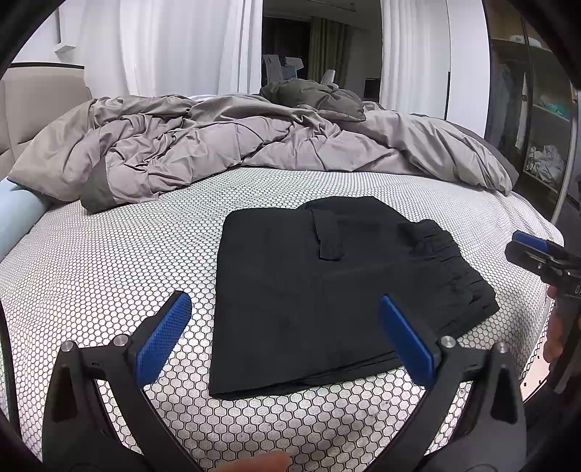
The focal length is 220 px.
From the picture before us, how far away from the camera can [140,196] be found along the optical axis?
0.465m

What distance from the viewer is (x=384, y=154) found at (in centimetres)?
67.5

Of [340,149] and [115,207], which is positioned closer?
[115,207]

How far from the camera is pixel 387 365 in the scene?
0.159 meters

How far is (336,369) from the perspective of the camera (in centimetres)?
15.8

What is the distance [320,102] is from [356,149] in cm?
29.6

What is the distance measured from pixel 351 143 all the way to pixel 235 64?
139.1 cm

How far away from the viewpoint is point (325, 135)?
73.5 centimetres

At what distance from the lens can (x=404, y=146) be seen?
0.634 meters

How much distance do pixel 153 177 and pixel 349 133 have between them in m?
0.647

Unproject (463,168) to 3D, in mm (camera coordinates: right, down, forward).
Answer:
(586, -201, 541)

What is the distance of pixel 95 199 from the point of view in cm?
40.4

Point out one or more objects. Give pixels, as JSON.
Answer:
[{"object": "bed", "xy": [109, 261]}, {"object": "crumpled grey duvet", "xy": [218, 145]}]

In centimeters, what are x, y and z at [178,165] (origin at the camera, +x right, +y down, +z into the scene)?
(-28.2, -17.4, 53.5)

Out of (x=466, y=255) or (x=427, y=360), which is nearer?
(x=427, y=360)

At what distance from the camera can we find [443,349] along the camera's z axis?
0.187 feet

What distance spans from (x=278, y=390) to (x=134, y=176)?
0.552 meters

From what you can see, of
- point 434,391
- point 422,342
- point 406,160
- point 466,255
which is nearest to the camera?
point 434,391
